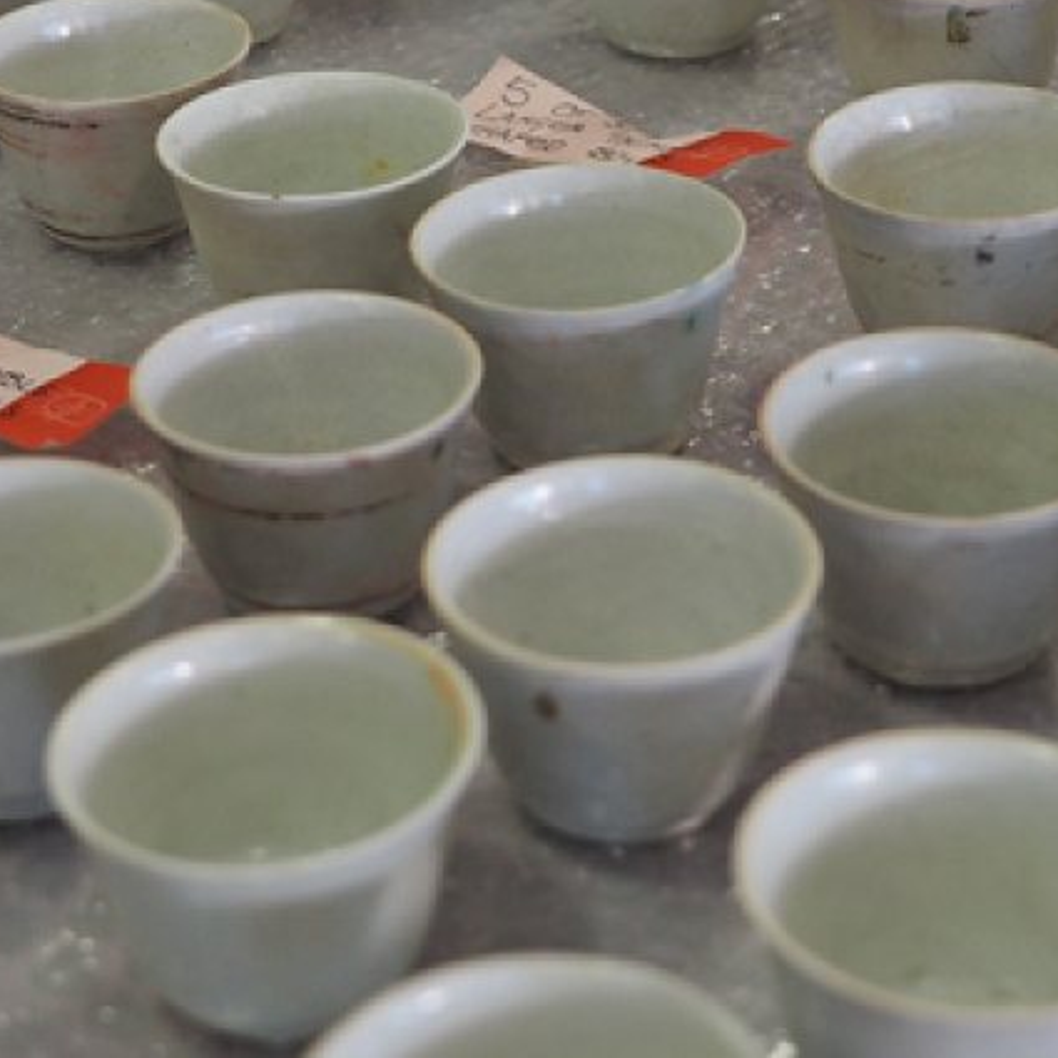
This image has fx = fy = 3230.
Not the length, the width: how wide is the white ceramic cup at x=272, y=810, in inches? Answer in JSON. -> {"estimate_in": 3.2}
How far into the scene is the white ceramic cup at x=272, y=810, counting from the camera, in inches? Answer in JSON. -> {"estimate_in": 25.6}
Give me the depth of the cup rim at x=999, y=748. (Unit: inches) Answer in JSON. -> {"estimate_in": 23.8}
